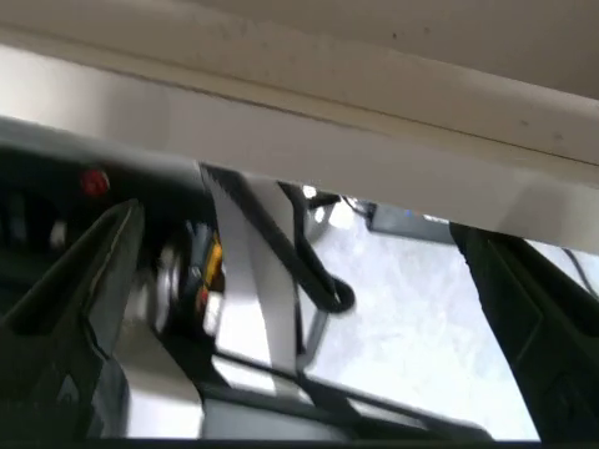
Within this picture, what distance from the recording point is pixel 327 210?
713mm

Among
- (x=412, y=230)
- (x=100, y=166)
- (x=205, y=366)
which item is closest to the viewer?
(x=205, y=366)

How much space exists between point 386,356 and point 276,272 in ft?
1.79

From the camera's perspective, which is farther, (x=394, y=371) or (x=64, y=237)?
(x=394, y=371)

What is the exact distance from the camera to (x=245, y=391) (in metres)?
0.27

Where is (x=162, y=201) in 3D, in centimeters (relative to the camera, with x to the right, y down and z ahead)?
(-15.2, -2.6, 44.0)

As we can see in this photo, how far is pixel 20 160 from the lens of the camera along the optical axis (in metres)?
0.42

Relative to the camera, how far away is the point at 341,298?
518 millimetres

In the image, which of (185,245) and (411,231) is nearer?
(185,245)

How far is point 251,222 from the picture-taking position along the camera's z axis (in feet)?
1.37

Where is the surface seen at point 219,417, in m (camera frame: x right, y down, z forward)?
(-0.053, 0.126, 0.261)

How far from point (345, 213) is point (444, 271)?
23.3 centimetres

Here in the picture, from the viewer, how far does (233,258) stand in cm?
43.4

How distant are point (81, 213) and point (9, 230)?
0.291 feet

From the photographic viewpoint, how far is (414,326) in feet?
2.83

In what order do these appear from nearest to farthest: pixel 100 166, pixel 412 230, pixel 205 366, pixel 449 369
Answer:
pixel 205 366 → pixel 100 166 → pixel 412 230 → pixel 449 369

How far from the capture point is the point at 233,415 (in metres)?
0.26

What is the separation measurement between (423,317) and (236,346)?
49.9 cm

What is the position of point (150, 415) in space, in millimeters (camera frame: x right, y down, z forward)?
(-97, 124, 255)

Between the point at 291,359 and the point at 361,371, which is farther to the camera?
the point at 361,371

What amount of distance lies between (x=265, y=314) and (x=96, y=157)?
25.3 cm

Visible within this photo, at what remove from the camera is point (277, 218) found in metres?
0.43

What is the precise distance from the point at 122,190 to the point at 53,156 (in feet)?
0.27
